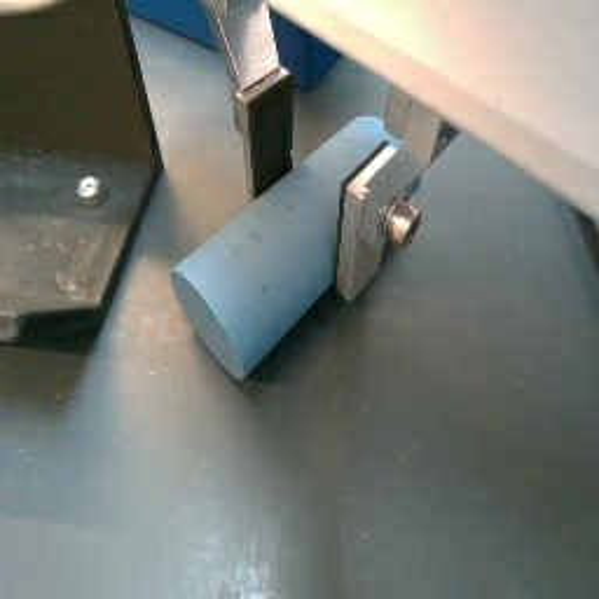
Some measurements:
(1) Camera distance of pixel column 99, row 178? No need to be exact.
Solution: Approx. 0.18 m
(2) Along the viewing direction, how far away is pixel column 515, row 47? No need to be exact.
Solution: Approx. 0.06 m
(3) In this picture, how far from the camera is pixel column 277, row 155? No need to be exact.
Solution: Approx. 0.15 m
(4) Estimate the distance between the camera and pixel column 258, row 108. No need to be exact.
Solution: Approx. 0.14 m
(5) Would you say pixel column 47, row 260 is behind pixel column 263, row 462, depth-wise, from the camera's view? Yes or no?
Solution: Yes
(6) Say the depth of pixel column 272, row 480. No need to be exact.
Solution: Approx. 0.12 m
(7) What is the true 3D distance from pixel column 263, row 462 to pixel column 277, row 155? No need to be exact.
Solution: Approx. 0.09 m
